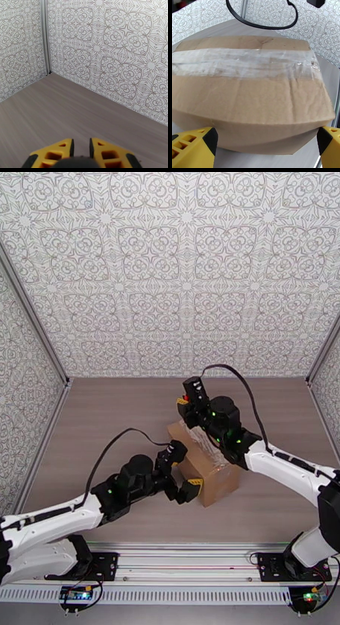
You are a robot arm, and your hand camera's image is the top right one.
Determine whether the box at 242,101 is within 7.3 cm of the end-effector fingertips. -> yes
